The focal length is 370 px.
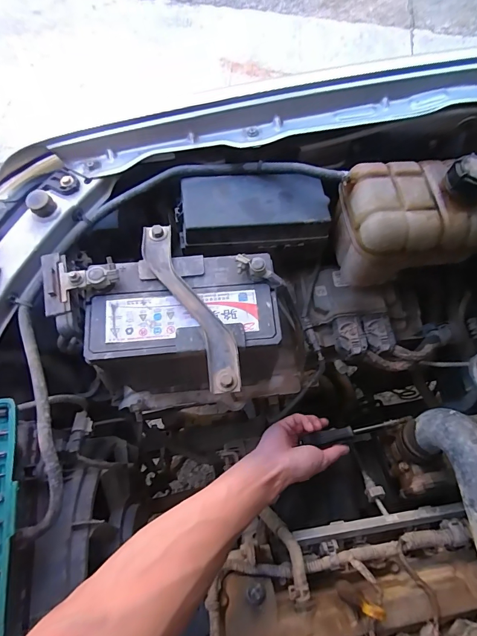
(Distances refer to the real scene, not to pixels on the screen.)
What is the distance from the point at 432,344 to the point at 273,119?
1.335ft

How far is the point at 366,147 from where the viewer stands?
559 millimetres

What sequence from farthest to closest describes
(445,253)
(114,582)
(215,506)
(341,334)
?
(341,334), (445,253), (215,506), (114,582)

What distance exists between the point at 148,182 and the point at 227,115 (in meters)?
0.138

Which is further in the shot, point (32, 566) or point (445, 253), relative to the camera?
point (445, 253)

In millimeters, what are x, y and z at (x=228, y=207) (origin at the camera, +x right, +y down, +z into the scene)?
(-11, -149, 515)

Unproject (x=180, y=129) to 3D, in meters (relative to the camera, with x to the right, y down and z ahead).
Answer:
(-0.075, -0.250, 0.516)

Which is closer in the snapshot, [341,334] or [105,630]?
[105,630]

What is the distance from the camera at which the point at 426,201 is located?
48.3cm

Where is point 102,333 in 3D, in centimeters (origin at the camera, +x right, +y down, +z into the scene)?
(-15.3, 1.9, 43.4)

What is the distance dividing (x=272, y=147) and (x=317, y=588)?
604mm

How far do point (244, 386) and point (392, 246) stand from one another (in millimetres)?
311

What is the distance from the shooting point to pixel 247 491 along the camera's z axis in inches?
16.20

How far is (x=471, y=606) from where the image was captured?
1.412 ft

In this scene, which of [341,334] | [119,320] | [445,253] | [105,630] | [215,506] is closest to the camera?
[105,630]

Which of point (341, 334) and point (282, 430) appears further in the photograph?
point (341, 334)

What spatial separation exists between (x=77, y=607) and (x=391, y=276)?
0.554 meters

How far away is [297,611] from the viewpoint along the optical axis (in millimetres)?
419

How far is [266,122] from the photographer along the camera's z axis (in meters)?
0.524

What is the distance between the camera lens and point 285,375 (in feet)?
2.025

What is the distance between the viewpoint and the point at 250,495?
41.0cm

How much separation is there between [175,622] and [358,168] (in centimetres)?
55.5

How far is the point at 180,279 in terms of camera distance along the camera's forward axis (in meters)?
0.452
